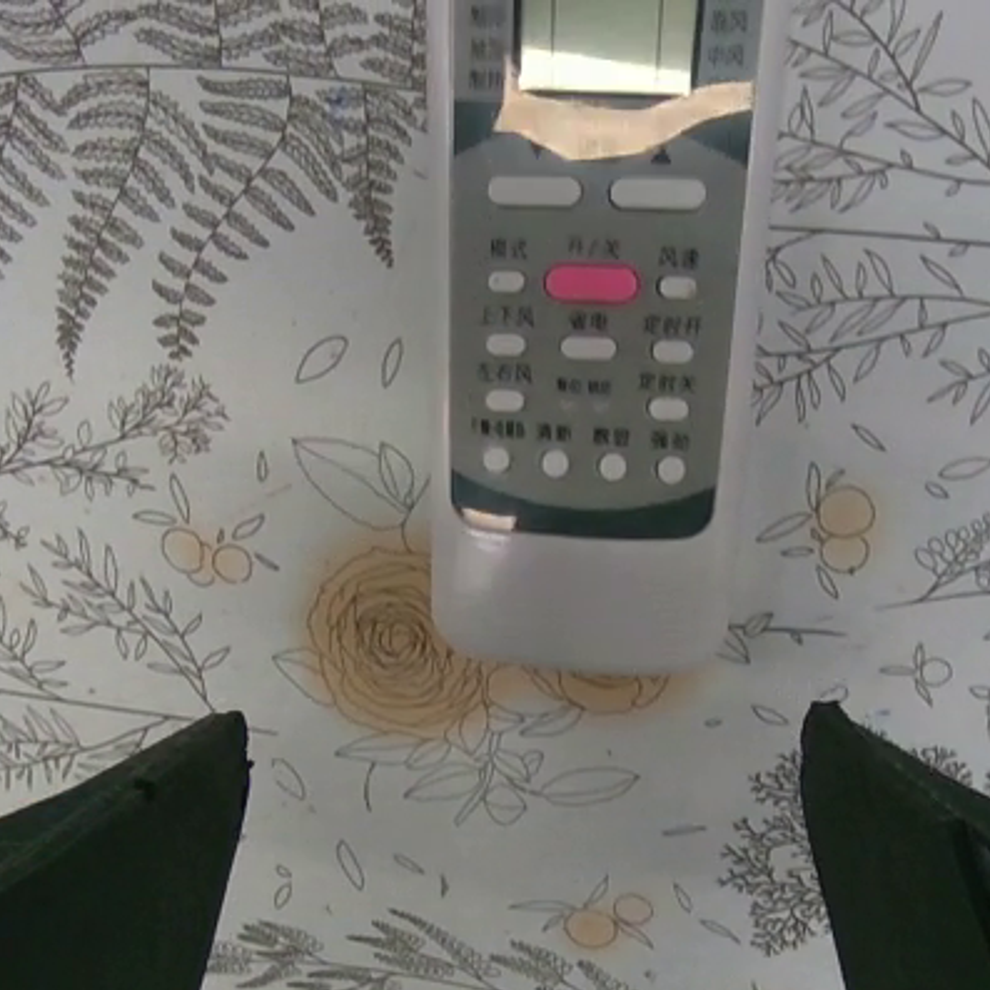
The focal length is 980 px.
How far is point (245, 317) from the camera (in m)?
0.179
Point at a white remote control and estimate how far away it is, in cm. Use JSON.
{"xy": [599, 130], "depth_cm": 14.6}
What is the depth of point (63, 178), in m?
0.175
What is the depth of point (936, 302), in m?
0.164
